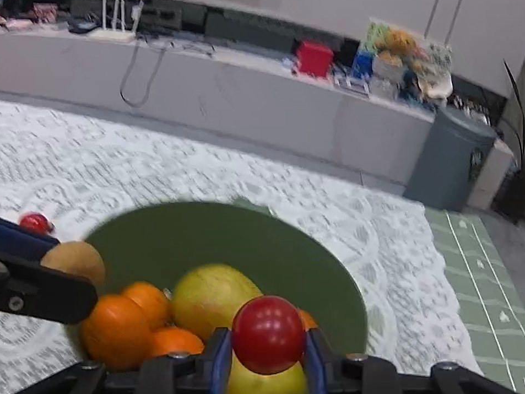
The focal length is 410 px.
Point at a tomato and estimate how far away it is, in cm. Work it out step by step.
Location: (268, 327)
Edge pixels: (268, 296), (268, 374)
Apparent size = 374 - 296 = 78 px
Actual size ≈ 2.8 cm
Depth = focal length * actual size / apparent size = 410 * 2.8 / 78 = 14.7 cm
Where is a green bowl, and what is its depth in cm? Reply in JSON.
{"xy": [157, 243], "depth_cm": 31.3}
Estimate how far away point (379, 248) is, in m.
0.48
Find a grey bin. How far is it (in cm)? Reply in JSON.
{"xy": [454, 153], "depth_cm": 132.2}
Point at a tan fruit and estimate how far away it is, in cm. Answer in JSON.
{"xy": [71, 258], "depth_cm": 14.1}
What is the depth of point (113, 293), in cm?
28.7
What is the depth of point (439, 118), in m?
1.36
